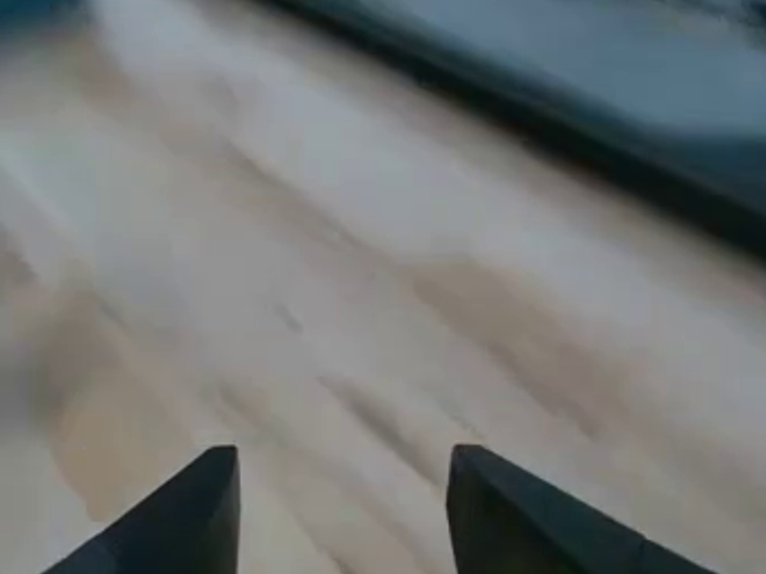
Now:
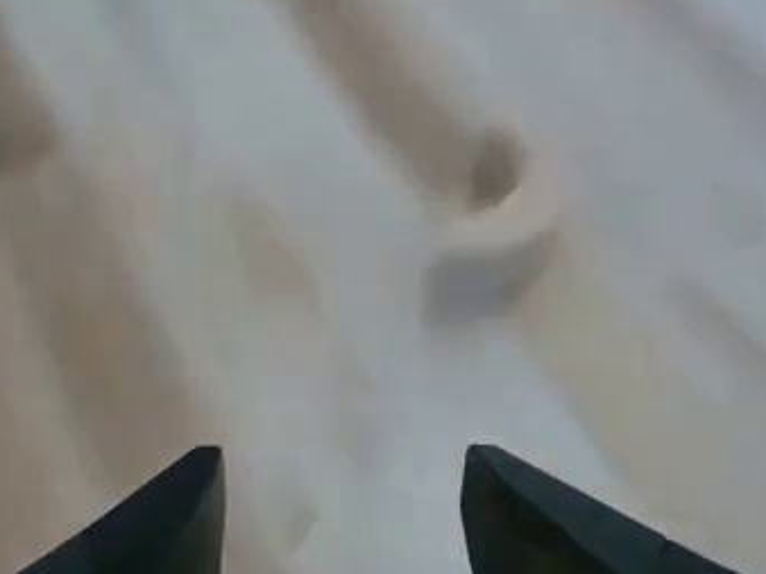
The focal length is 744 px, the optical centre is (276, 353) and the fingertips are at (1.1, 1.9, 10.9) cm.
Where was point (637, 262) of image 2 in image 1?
[167, 354]
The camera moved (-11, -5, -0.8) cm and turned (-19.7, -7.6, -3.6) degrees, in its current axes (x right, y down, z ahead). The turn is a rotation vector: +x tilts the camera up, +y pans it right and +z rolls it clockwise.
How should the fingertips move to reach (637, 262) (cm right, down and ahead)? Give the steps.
In image 1: (167, 354)
Lens distortion: small
Corrected for the turn = (167, 354) rotated by (19.7, 7.6, 3.6) degrees = (272, 85)
Shift in x = 272 − 637 = -365 px
Pixels from centre = 272 − 276 = -4 px
Depth = (focal length × move right − pixels from centre × move ahead) ÷ shift = (744 × (-11) − (-4) × (-0.8)) ÷ (-365) = (-8184 − 3.2) ÷ (-365) = -8187.2 ÷ (-365) = 22.4 cm
Right of the camera = (x − centre x) × depth ÷ focal length = (637 − 276) × 22.4 ÷ 744 = 10.9 cm
Down from the camera = (y − centre y) × depth ÷ focal length = (262 − 353) × 22.4 ÷ 744 = -2.7 cm
Offset = (right, down, depth) − fingertips = (10.9, -2.7, 22.4) − (1.1, 1.9, 10.9) = (9.8, -4.6, 11.5) cm
Between the fingers? no
